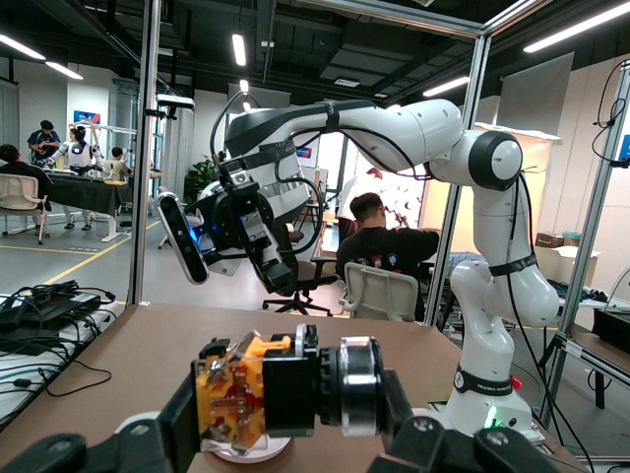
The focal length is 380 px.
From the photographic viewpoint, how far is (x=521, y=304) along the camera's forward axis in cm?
76.4

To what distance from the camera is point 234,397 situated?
12.6cm

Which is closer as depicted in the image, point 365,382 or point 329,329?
point 365,382

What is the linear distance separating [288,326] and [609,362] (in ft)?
4.068

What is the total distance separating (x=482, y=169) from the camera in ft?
2.158

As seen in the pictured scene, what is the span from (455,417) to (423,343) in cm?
52.6

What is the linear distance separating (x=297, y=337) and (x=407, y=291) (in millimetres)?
1698

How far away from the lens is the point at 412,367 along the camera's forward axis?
1216 millimetres

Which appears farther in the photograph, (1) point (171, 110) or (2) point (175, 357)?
(1) point (171, 110)

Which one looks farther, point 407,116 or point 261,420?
point 407,116

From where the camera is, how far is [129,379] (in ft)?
3.059

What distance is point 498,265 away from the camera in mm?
769

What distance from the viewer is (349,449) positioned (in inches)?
31.27

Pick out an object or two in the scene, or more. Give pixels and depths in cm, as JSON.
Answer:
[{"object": "switch", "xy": [257, 384], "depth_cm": 12.7}]

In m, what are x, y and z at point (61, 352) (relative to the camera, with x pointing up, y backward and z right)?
(-0.294, -0.995, -0.676)

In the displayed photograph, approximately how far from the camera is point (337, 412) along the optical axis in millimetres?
128

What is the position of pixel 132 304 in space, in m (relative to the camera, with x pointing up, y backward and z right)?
(-0.232, -1.371, -0.671)

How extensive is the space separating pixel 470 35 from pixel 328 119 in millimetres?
1187
